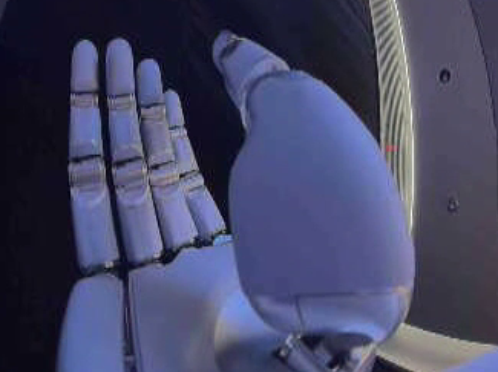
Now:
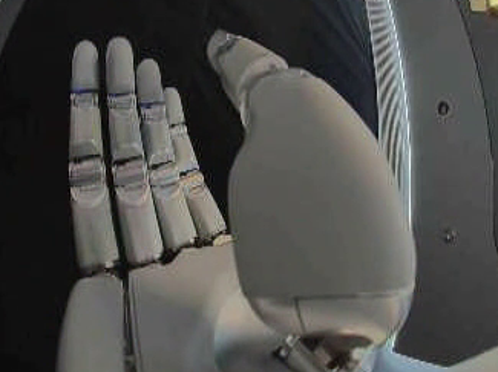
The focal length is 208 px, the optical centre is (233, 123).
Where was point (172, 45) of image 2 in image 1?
[164, 29]
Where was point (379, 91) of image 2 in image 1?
[379, 61]
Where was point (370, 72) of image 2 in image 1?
[370, 42]
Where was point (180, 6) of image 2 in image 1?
out of view
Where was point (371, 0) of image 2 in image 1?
out of view
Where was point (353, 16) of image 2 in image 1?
out of view
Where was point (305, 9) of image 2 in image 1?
out of view
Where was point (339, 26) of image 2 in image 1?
out of view
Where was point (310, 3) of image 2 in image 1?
out of view
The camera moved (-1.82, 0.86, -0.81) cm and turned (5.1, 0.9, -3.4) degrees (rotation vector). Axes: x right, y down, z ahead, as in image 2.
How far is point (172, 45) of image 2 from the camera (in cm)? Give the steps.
Same point in image 1: (164, 29)
Lens distortion: too large to triangulate
Depth ≈ 65.9 cm
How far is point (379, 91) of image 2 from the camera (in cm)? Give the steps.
Same point in image 1: (379, 61)
Lens distortion: too large to triangulate
Depth ≈ 126.9 cm
